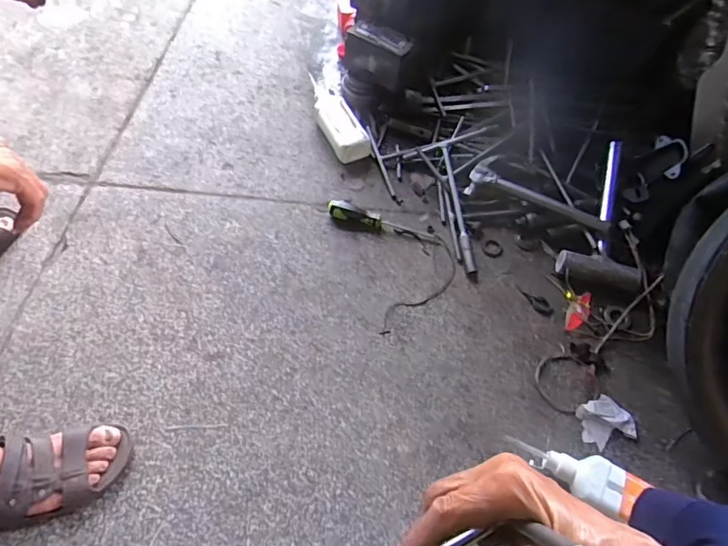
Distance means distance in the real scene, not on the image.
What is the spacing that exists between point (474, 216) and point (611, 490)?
22.91 inches

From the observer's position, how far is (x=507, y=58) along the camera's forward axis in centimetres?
125.8

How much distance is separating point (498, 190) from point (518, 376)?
407 mm

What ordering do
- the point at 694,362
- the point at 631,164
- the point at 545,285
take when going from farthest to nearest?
the point at 631,164
the point at 545,285
the point at 694,362

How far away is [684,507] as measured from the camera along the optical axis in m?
0.376

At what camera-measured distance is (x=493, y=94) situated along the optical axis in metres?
1.232

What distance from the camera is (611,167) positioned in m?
1.066

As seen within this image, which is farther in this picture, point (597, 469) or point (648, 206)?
point (648, 206)

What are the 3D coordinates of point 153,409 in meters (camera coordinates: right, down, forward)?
(-0.335, 0.218, 0.798)

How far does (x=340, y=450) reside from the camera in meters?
0.781

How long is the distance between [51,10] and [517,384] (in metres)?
1.540

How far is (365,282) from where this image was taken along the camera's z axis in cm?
96.3

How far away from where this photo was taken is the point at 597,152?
3.680ft

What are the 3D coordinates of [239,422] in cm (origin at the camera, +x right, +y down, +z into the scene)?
(-19.6, 23.7, 79.3)

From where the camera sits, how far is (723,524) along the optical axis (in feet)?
1.148

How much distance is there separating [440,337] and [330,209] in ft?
1.145

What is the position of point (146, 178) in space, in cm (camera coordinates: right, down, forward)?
(-46.6, -20.3, 107.5)

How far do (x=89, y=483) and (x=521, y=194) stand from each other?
0.923 m

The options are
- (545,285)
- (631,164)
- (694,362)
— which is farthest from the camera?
(631,164)

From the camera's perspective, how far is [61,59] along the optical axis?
1.264 metres

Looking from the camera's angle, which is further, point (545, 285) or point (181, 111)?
point (181, 111)

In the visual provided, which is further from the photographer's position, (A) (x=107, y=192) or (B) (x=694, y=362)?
(A) (x=107, y=192)

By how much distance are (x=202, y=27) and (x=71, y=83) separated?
0.379 m
